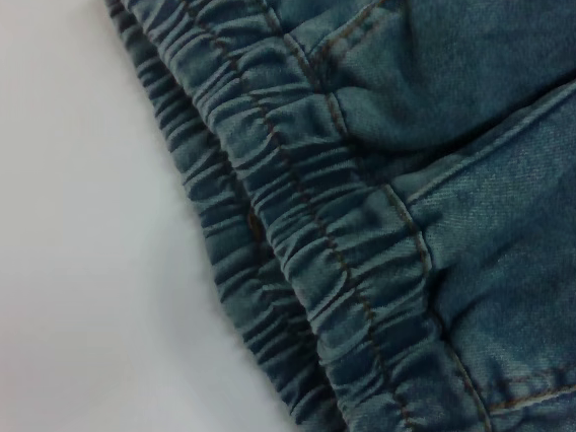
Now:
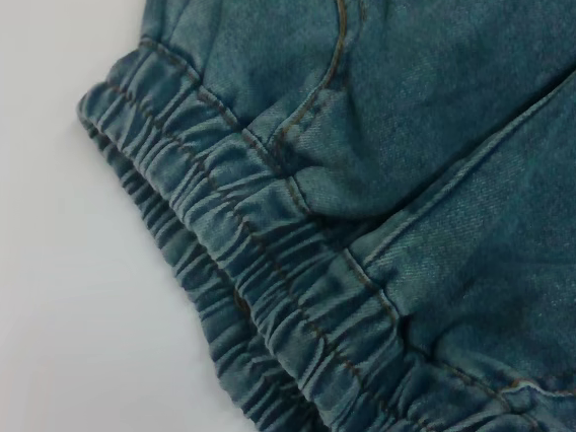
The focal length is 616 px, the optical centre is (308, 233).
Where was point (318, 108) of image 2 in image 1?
[370, 25]
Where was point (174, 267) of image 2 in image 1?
[184, 173]
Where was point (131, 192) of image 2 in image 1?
[146, 84]
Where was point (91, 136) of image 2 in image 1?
[112, 15]
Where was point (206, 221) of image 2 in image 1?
[232, 124]
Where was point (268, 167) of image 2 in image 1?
[307, 79]
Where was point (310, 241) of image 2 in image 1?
[341, 167]
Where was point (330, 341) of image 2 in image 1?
[353, 276]
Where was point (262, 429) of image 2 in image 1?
[260, 362]
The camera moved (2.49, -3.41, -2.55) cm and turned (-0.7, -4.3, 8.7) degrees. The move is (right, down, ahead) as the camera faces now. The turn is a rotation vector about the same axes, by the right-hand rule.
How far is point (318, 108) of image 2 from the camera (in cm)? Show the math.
In image 1: (370, 25)
Lens distortion: small
Corrected for the turn = (370, 25) rotated by (0.7, 4.3, -8.7) degrees = (384, 4)
Disparity in y = 4 − 108 = -104 px
Pixels from centre = 4 − 233 = -229 px
Depth = (focal length × move down − pixels from centre × move ahead) ÷ disparity = (616 × (-3.41) − (-229) × (-2.55)) ÷ (-104) = (-2100.56 − 583.95) ÷ (-104) = -2684.51 ÷ (-104) = 25.8 cm
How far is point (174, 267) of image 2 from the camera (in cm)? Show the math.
In image 1: (184, 173)
Lens distortion: small
Corrected for the turn = (184, 173) rotated by (0.7, 4.3, -8.7) degrees = (223, 182)
Disparity in y = 182 − 267 = -85 px
Pixels from centre = 182 − 233 = -51 px
Depth = (focal length × move down − pixels from centre × move ahead) ÷ disparity = (616 × (-3.41) − (-51) × (-2.55)) ÷ (-85) = (-2100.56 − 130.05) ÷ (-85) = -2230.61 ÷ (-85) = 26.2 cm
